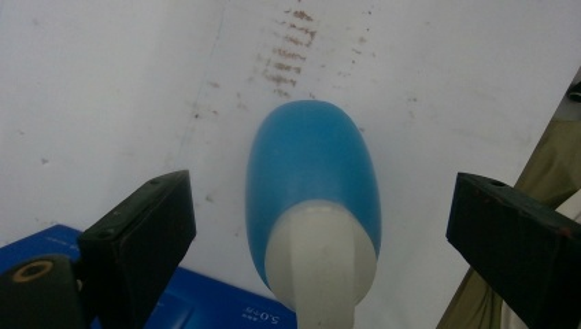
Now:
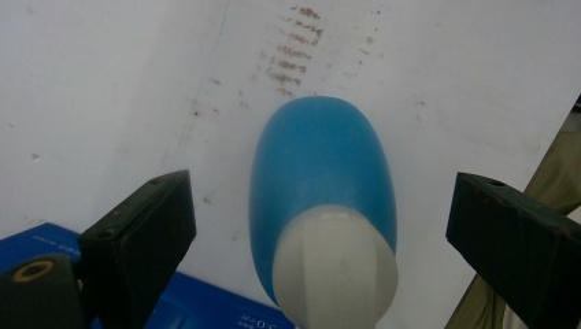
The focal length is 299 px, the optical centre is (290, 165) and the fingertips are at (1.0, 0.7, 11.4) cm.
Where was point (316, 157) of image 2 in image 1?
[305, 158]
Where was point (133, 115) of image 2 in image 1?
[136, 119]
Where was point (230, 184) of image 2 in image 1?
[231, 183]
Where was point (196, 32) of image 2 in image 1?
[194, 37]
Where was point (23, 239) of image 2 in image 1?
[37, 240]
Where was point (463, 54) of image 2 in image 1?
[454, 50]
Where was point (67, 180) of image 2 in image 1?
[76, 183]
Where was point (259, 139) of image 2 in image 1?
[254, 139]
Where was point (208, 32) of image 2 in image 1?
[206, 37]
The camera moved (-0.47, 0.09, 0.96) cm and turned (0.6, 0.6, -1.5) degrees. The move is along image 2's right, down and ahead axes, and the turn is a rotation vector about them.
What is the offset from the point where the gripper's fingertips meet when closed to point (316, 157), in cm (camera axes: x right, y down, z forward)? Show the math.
In image 1: (305, 158)
Lens distortion: small
With the camera's turn undone = (305, 158) rotated by (-0.6, -0.6, 1.5) degrees = (302, 161)
Shift in x = 302 - 316 = -14 px
Pixels from centre = 302 - 290 = 12 px
Depth = (focal length * move right - pixels from centre * move ahead) / shift = (299 * (-0.47) - 12 * 0.96) / (-14) = (-140.53 - 11.52) / (-14) = -152.05 / (-14) = 10.9 cm
Right of the camera = (x - centre x) * depth / focal length = (316 - 290) * 10.9 / 299 = 0.9 cm
Down from the camera = (y - centre y) * depth / focal length = (157 - 165) * 10.9 / 299 = -0.3 cm
Offset = (right, down, depth) - fingertips = (0.9, -0.3, 10.9) - (1.0, 0.7, 11.4) = (-0.1, -1.0, -0.5) cm
Would the fingertips close on that exact spot? maybe
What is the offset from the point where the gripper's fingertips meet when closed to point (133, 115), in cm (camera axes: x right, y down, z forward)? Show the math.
In image 1: (136, 119)
Lens distortion: small
With the camera's turn undone = (136, 119) rotated by (-0.6, -0.6, 1.5) degrees = (133, 118)
Shift in y = 118 - 115 = 3 px, too small to triangulate
Depth by eye: about 25.4 cm
Right of the camera: about -13.5 cm
Down from the camera: about -4.2 cm
Offset = (right, down, depth) - fingertips = (-13.5, -4.2, 25.4) - (1.0, 0.7, 11.4) = (-14.5, -4.9, 14.0) cm
Would the fingertips close on that exact spot? no
